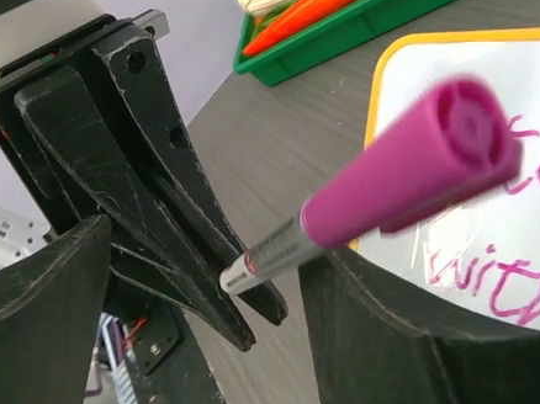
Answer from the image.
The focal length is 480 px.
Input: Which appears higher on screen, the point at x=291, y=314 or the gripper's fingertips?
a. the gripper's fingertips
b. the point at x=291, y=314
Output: a. the gripper's fingertips
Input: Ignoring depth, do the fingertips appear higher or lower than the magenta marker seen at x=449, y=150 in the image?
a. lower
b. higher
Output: a. lower
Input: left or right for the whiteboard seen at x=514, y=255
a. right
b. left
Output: a. right
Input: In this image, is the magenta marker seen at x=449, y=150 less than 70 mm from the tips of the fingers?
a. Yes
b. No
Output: b. No
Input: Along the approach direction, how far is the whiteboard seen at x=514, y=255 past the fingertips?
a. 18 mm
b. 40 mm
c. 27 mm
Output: b. 40 mm
